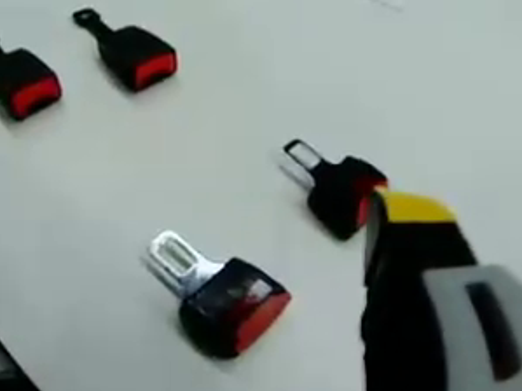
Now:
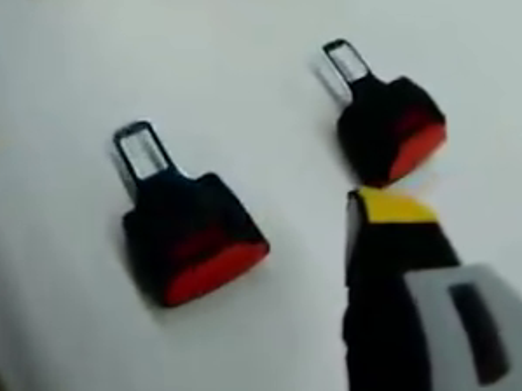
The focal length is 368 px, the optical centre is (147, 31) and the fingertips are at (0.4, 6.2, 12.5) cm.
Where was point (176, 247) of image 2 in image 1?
[229, 308]
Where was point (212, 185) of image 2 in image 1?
[237, 264]
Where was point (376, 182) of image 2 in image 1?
[346, 235]
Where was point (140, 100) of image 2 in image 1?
[149, 214]
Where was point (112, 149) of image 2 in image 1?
[147, 260]
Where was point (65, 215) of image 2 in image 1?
[124, 317]
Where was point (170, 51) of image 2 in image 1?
[163, 174]
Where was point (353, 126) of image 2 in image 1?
[319, 202]
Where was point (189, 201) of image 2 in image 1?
[226, 275]
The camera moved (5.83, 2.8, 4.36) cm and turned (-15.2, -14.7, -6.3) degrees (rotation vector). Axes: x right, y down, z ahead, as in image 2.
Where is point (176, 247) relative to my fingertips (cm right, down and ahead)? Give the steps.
Same point in image 1: (229, 308)
Lens distortion: too large to triangulate
Depth: about 12.0 cm
Right of the camera: about 1.1 cm
Down from the camera: about 8.1 cm
From the fingertips = (right, down, depth) - fingertips = (1.1, 8.1, 12.0) - (0.4, 6.2, 12.5) = (0.7, 1.9, -0.5) cm
If I closed now, would that point be between the fingertips? no
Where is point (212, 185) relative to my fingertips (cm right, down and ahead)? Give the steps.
Same point in image 1: (237, 264)
Lens distortion: too large to triangulate
Depth: about 13.9 cm
Right of the camera: about 2.6 cm
Down from the camera: about 6.3 cm
From the fingertips = (right, down, depth) - fingertips = (2.6, 6.3, 13.9) - (0.4, 6.2, 12.5) = (2.2, 0.1, 1.4) cm
If I closed now, would that point be between the fingertips? maybe
